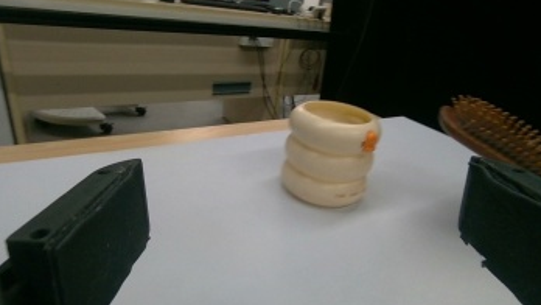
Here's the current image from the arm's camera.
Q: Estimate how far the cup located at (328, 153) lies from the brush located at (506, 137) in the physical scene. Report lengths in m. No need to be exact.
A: ~0.17 meters
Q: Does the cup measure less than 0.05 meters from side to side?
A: No.
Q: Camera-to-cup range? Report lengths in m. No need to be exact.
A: 0.35 meters.
